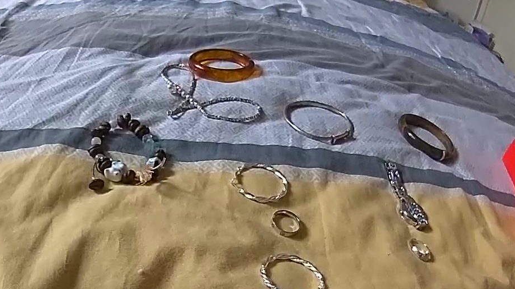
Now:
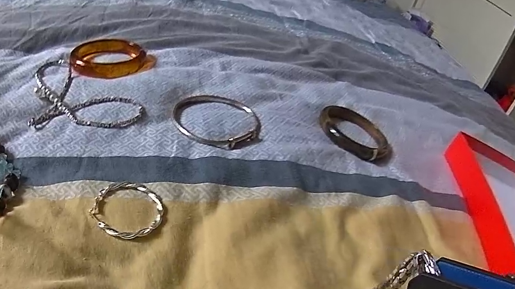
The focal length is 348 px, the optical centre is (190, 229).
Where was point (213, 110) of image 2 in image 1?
[316, 113]
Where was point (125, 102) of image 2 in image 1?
[245, 102]
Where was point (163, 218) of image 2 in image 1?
[288, 190]
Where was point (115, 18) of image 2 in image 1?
[218, 30]
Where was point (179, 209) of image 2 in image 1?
[299, 185]
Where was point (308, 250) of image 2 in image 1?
[396, 222]
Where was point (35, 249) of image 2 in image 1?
[190, 205]
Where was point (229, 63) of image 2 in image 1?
[322, 74]
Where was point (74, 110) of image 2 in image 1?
[203, 105]
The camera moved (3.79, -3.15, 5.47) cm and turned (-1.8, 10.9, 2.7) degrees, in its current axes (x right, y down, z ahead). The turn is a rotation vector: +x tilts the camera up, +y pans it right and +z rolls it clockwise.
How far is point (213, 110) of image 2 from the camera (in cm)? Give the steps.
Same point in image 1: (316, 113)
Lens distortion: too large to triangulate
Depth by eye ≈ 27.2 cm
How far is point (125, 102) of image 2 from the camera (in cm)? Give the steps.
Same point in image 1: (245, 102)
Lens distortion: too large to triangulate
Depth by eye ≈ 25.7 cm
